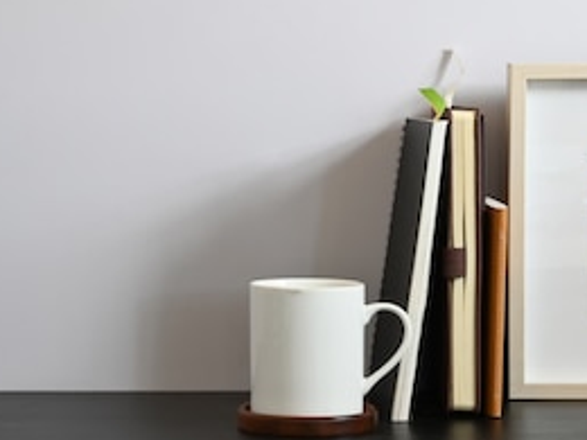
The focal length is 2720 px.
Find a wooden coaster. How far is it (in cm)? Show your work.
Pixel: (308, 425)
Endpoints: (238, 423), (378, 423)
Size in pixels = 378 - 238 = 140 px
Real size ≈ 9.4 cm
Depth = focal length · real size / size in pixels = 2720 · 9.4 / 140 = 182.6 cm
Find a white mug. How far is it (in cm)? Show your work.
Pixel: (312, 346)
Endpoints: (296, 416), (330, 280)
Size in pixels = √((330 - 296)² + (416 - 280)²) = 140 px
Real size ≈ 9.4 cm
Depth = focal length · real size / size in pixels = 2720 · 9.4 / 140 = 182.6 cm
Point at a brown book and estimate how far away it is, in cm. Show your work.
Pixel: (495, 308)
Endpoints: (493, 416), (495, 199)
Size in pixels = √((495 - 493)² + (416 - 199)²) = 217 px
Real size ≈ 15.2 cm
Depth = focal length · real size / size in pixels = 2720 · 15.2 / 217 = 190.5 cm
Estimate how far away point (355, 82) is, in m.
2.019
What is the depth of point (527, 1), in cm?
202.3
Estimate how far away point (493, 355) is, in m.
1.905
